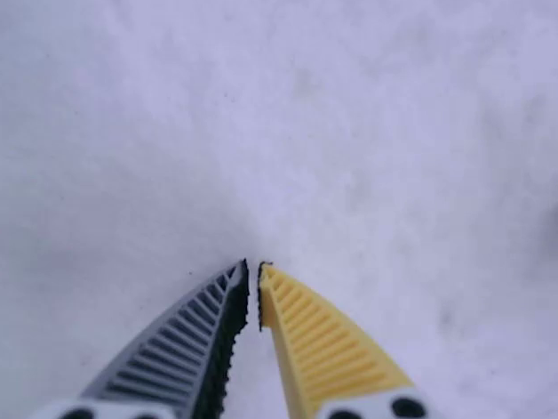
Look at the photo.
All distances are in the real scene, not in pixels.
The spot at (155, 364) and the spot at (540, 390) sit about 5.0 inches from each other.
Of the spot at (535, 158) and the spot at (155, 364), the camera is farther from the spot at (535, 158).
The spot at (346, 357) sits 3.5 inches from the camera.
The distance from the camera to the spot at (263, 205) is 4.8 inches.
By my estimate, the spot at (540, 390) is 5.2 inches from the camera.
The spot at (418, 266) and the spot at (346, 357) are 1.8 inches apart.
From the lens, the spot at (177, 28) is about 4.3 inches away.
